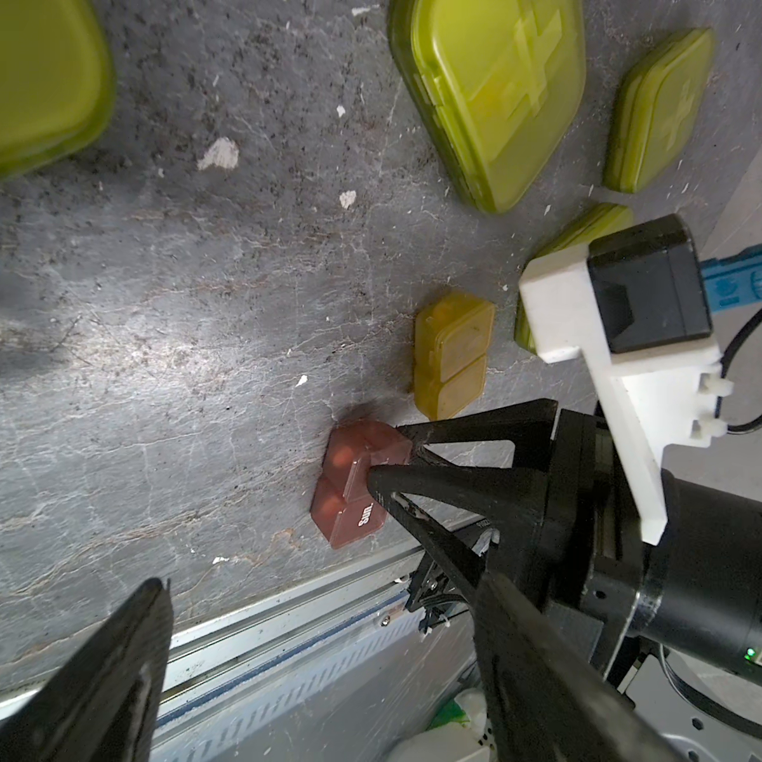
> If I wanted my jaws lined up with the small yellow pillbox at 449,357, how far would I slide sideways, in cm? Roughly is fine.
6 centimeters to the right
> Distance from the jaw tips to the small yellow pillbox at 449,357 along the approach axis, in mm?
~122 millimeters
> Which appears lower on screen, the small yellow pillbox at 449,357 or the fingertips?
the fingertips
